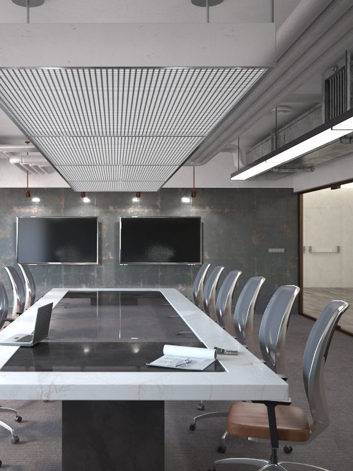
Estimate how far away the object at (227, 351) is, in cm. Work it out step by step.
Edge pixels: (213, 348), (238, 353)
Real size ≈ 17.0 cm
Apparent size = √((238 − 213)² + (353 − 348)²) = 25 px
Focal length ≈ 540 px
Distance from the camera = focal length × real size / apparent size = 540 × 17.0 / 25 = 367.2 cm
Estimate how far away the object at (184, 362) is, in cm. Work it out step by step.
Edge pixels: (175, 366), (192, 360)
Real size ≈ 11.1 cm
Apparent size = √((192 − 175)² + (366 − 360)²) = 18 px
Distance from the camera = focal length × real size / apparent size = 540 × 11.1 / 18 = 333.0 cm
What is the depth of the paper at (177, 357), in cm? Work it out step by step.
Edge pixels: (147, 365), (215, 350)
Real size ≈ 44.3 cm
Apparent size = √((215 − 147)² + (365 − 350)²) = 70 px
Distance from the camera = focal length × real size / apparent size = 540 × 44.3 / 70 = 341.7 cm
